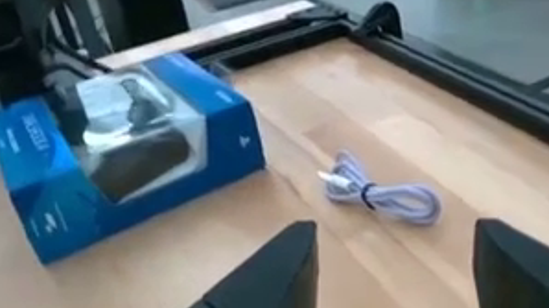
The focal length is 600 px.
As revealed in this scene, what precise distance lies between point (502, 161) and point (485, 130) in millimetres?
53

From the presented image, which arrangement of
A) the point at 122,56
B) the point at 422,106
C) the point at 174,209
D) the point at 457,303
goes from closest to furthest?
the point at 457,303, the point at 174,209, the point at 422,106, the point at 122,56

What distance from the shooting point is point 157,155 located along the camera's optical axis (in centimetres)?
47.4

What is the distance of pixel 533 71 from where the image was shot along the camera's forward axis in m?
2.380

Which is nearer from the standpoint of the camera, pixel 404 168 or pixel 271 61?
pixel 404 168

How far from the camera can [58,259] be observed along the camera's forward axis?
0.460 m

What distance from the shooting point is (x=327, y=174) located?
0.462 m

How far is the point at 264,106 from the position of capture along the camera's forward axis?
61.9cm

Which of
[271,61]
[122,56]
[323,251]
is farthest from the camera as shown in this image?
[122,56]

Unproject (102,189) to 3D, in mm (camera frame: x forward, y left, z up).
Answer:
(458, 124, -25)

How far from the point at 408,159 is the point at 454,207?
0.252 feet

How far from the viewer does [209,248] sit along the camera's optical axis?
0.437 metres

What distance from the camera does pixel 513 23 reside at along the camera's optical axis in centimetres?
282.8

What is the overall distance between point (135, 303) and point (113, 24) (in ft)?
7.314

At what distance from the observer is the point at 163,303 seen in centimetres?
39.8

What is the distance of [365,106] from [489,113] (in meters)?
0.119

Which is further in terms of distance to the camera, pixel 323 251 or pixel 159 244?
pixel 159 244

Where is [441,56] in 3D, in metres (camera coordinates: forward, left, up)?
(0.627, -0.181, 0.105)

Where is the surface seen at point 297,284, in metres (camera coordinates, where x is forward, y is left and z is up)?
(0.078, -0.003, -0.017)

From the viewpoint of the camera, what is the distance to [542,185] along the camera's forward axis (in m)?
0.422

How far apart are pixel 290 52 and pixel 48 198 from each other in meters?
0.374

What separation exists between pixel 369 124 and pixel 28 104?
11.92 inches

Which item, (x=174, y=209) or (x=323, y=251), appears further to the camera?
(x=174, y=209)
